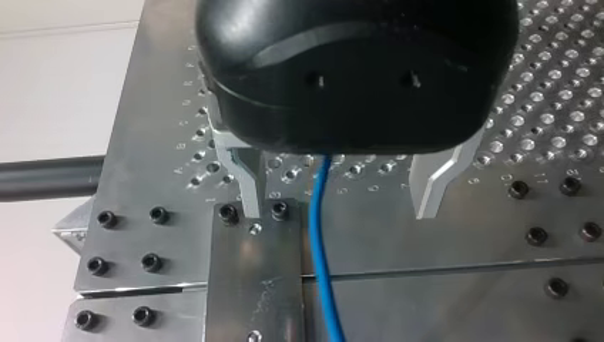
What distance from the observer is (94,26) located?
1460 mm

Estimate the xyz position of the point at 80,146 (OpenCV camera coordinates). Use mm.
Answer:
(-629, -97, 1216)

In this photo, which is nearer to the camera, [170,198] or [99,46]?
[170,198]

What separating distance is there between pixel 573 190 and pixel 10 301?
1.15 meters

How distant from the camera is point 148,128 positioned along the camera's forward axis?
301 millimetres

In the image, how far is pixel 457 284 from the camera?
0.749ft

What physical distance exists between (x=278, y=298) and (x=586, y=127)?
0.740 feet

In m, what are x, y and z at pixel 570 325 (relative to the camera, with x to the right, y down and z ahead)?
(0.130, 0.071, 0.213)

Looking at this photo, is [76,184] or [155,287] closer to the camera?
[155,287]

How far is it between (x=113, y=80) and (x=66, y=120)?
188mm

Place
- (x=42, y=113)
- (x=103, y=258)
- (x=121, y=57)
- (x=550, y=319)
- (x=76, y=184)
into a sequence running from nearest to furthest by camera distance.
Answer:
(x=550, y=319), (x=103, y=258), (x=76, y=184), (x=42, y=113), (x=121, y=57)

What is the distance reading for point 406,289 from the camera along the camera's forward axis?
228mm

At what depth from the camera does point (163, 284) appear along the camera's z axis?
0.24 metres

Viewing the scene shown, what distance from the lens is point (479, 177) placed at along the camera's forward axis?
265 mm

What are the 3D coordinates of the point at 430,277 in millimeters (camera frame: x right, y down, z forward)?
(67, 51, 231)

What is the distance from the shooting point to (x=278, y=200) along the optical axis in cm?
25.5

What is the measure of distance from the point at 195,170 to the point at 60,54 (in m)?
1.42

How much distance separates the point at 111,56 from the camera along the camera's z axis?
1414 mm

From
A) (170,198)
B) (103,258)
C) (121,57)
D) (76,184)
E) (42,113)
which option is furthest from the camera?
(121,57)

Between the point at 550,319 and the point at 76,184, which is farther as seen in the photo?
the point at 76,184

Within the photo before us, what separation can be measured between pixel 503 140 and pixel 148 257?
228mm

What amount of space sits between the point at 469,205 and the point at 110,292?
0.21m

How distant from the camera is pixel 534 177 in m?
0.26
